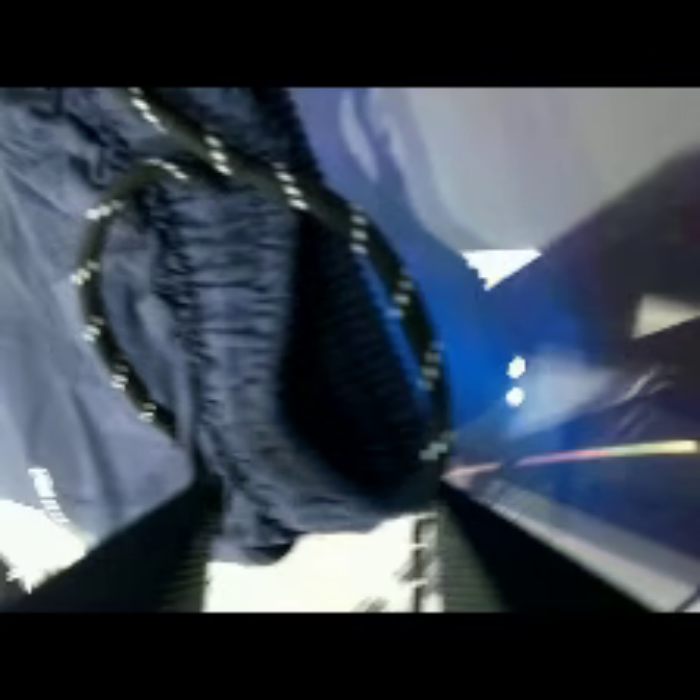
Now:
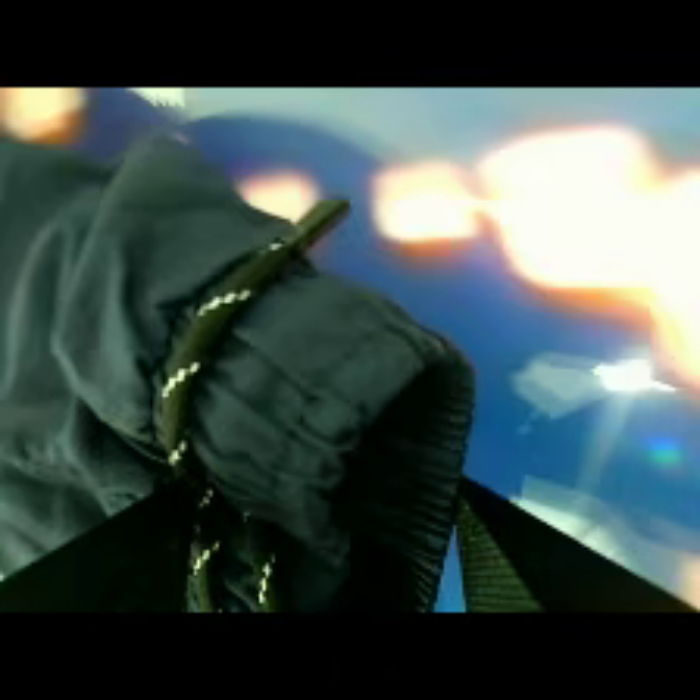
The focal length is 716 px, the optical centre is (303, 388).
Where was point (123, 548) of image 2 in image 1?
on the gripper
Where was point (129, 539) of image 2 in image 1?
on the gripper
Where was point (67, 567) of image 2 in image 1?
on the gripper
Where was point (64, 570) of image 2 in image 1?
on the gripper
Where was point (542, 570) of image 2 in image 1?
on the gripper
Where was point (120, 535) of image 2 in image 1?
on the gripper
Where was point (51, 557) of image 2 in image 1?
on the gripper
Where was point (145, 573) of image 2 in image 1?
on the gripper
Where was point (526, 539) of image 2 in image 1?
on the gripper
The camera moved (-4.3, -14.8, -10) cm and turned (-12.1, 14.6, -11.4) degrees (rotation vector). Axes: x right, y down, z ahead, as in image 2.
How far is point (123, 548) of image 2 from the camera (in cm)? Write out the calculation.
Match in image 1: it moves with the camera, so can't triangulate
Depth ≈ 11.4 cm
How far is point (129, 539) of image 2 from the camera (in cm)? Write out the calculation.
Match in image 1: it moves with the camera, so can't triangulate
Depth ≈ 11.7 cm
